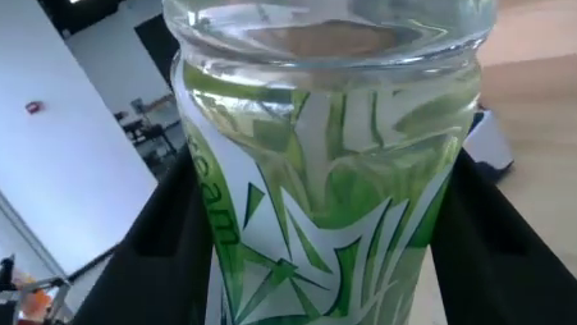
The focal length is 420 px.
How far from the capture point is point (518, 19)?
60.2 cm

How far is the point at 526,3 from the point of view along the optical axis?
57.4 centimetres

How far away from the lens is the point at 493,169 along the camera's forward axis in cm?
41.4

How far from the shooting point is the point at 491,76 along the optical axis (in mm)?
651

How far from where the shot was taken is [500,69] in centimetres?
65.0

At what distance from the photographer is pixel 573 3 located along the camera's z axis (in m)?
0.520
